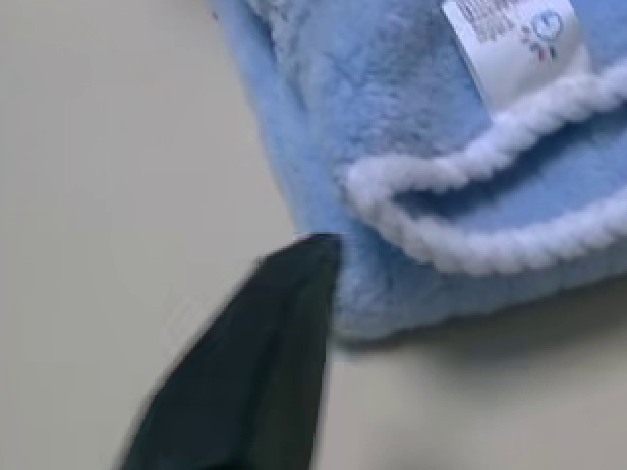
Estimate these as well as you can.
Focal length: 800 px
(1) How far is it from the white corded edging located at (x=552, y=243) over to the surface at (x=469, y=92)?
Solution: Approximately 0.036 m.
(2) I'm trying to tell which is farther from the camera, the surface at (x=324, y=269) or the surface at (x=469, y=92).
Solution: I think the surface at (x=469, y=92).
(3) How far away from the viewer does the small white label located at (x=509, y=29) sit?
Solution: Approximately 0.159 m.
(4) How far away from the viewer does the surface at (x=550, y=220) sit?
Solution: About 0.153 m.
(5) how much farther is the surface at (x=300, y=131) compared to the surface at (x=251, y=300)
Solution: The surface at (x=300, y=131) is farther by 0.093 m.
